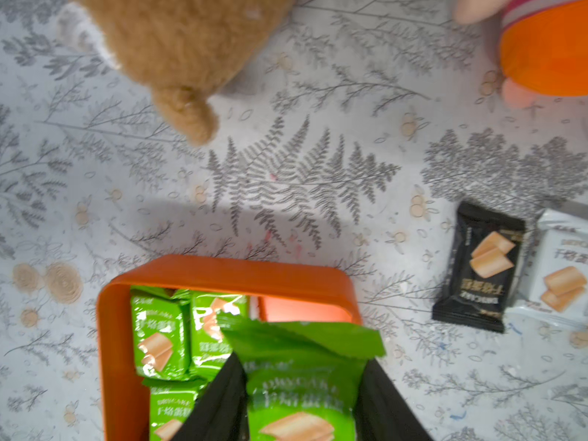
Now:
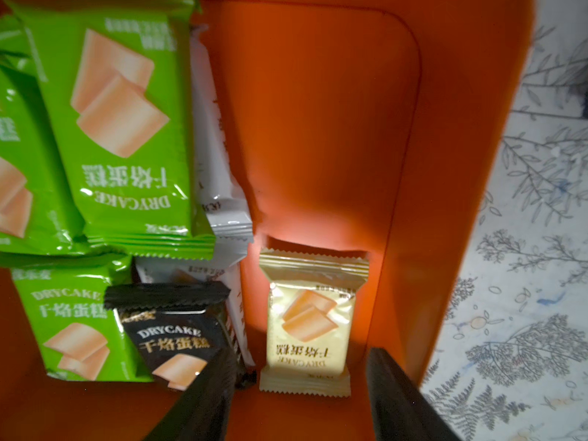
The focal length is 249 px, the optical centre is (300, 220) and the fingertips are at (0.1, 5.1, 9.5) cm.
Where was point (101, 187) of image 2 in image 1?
[205, 351]
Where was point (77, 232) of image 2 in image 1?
[187, 368]
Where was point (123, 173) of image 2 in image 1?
[216, 346]
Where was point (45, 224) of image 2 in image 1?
[174, 365]
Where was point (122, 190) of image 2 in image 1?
[214, 352]
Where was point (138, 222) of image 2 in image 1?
[216, 366]
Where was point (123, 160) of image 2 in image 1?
[217, 340]
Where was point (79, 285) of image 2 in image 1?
[181, 397]
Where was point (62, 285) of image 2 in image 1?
[172, 397]
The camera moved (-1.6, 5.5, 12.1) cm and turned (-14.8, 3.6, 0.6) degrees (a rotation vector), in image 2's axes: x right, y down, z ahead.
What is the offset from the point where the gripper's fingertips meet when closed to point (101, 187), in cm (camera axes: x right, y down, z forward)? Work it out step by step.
Match in image 1: (205, 351)
Lens distortion: small
Without the rotation = (205, 351) rotated by (14.8, -3.6, -0.6) degrees = (198, 280)
Parallax in x = 198 - 101 = 97 px
Pixels from centre = 198 - 300 = -102 px
Depth = (focal length * move right - pixels from centre * move ahead) / parallax = (249 * (-1.6) - (-102) * 12.1) / 97 = (-398.4 - (-1234.2)) / 97 = 835.8 / 97 = 8.6 cm
Right of the camera = (x - centre x) * depth / focal length = (101 - 300) * 8.6 / 249 = -6.9 cm
Down from the camera = (y - centre y) * depth / focal length = (187 - 220) * 8.6 / 249 = -1.1 cm
From the fingertips = (right, down, depth) - fingertips = (-6.9, -1.1, 8.6) - (0.1, 5.1, 9.5) = (-7.0, -6.2, -0.9) cm
If I closed now, would that point be between the fingertips? no
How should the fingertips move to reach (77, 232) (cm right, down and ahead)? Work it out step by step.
Match in image 1: (187, 368)
Lens distortion: small
Without the rotation = (187, 368) rotated by (14.8, -3.6, -0.6) degrees = (182, 295)
Parallax in x = 182 - 77 = 105 px
Pixels from centre = 182 - 300 = -118 px
Depth = (focal length * move right - pixels from centre * move ahead) / parallax = (249 * (-1.6) - (-118) * 12.1) / 105 = (-398.4 - (-1427.8)) / 105 = 1029.4 / 105 = 9.8 cm
Right of the camera = (x - centre x) * depth / focal length = (77 - 300) * 9.8 / 249 = -8.8 cm
Down from the camera = (y - centre y) * depth / focal length = (232 - 220) * 9.8 / 249 = 0.5 cm
From the fingertips = (right, down, depth) - fingertips = (-8.8, 0.5, 9.8) - (0.1, 5.1, 9.5) = (-8.9, -4.6, 0.3) cm
If I closed now, would that point be between the fingertips? no
